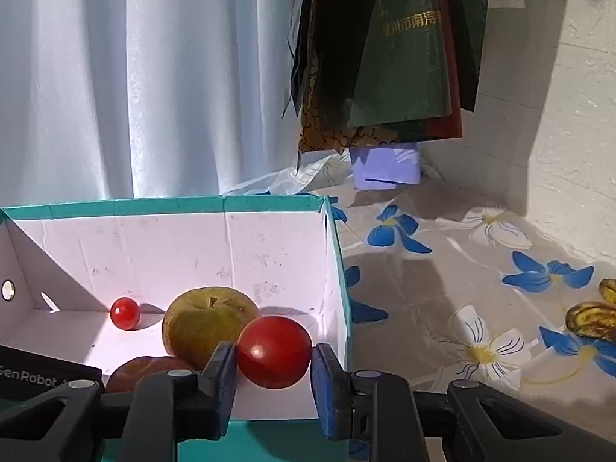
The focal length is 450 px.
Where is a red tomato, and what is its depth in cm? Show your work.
Position in the image: (273, 347)
Opposite edges: (272, 388), (275, 316)
Apparent span = √((275 − 272)² + (388 − 316)²) = 72 px
Physical span ≈ 2.2 cm
Distance = focal length × physical span ÷ apparent span = 450 × 2.2 ÷ 72 = 13.8 cm
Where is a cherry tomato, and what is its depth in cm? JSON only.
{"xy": [123, 312], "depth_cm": 36.0}
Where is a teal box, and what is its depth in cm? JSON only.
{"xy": [32, 279], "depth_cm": 38.3}
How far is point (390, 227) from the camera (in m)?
0.507
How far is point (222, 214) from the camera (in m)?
0.341
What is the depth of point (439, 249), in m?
0.461
